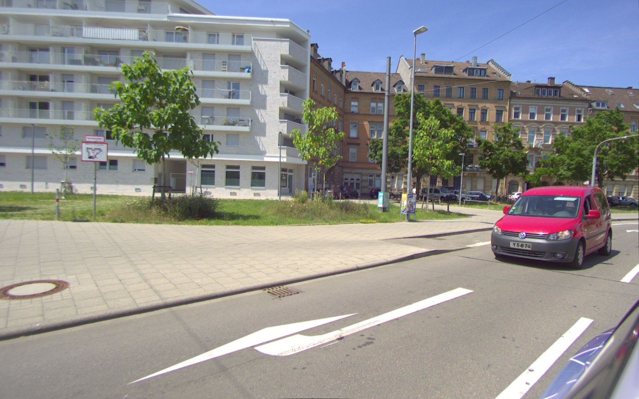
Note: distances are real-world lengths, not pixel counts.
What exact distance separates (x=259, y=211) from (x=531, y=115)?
175 feet

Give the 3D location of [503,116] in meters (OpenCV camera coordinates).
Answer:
(29.90, -12.04, 52.48)

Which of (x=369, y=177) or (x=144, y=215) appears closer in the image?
(x=144, y=215)

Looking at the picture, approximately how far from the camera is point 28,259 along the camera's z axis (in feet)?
18.5

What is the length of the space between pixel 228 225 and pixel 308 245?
3780 mm

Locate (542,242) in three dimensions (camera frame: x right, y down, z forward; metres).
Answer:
(4.87, 0.96, 7.07)

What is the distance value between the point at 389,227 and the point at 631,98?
67485mm

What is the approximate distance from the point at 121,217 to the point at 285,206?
21.3 ft

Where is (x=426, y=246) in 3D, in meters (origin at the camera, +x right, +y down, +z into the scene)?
(3.00, 1.31, 8.89)

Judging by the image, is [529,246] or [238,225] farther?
[238,225]

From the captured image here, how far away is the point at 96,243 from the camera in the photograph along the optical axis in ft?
23.4

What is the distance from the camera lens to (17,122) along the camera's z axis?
34539mm

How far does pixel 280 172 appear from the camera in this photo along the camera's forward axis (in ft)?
122

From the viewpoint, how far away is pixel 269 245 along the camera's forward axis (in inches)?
307

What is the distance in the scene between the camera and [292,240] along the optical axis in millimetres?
8620

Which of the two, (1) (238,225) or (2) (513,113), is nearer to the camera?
(1) (238,225)

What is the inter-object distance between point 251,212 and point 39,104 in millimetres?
35437

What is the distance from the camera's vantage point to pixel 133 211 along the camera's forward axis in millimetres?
11509

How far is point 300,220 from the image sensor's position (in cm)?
1269

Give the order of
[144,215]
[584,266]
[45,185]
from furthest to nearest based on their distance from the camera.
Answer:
[45,185] > [144,215] > [584,266]

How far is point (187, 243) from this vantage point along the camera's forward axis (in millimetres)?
7576

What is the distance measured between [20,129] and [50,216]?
114 feet

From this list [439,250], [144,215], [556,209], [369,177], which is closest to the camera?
[439,250]
